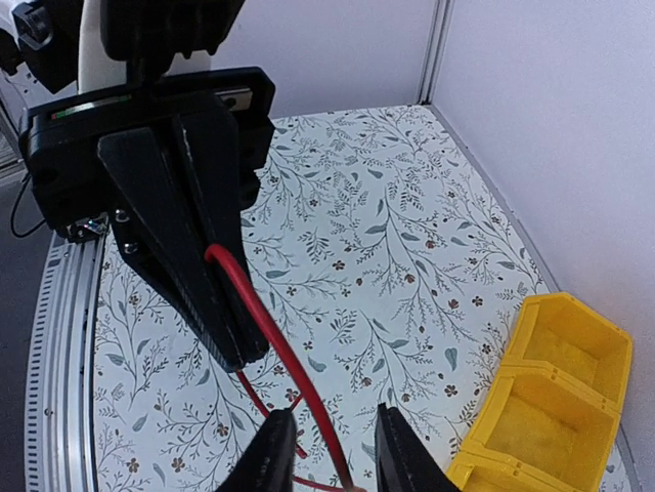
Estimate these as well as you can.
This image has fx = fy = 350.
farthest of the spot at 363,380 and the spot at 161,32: the spot at 363,380
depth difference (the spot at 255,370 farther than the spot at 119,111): 317 mm
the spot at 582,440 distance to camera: 325 mm
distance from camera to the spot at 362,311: 465 mm
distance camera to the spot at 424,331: 449 mm
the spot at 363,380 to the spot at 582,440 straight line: 317 mm
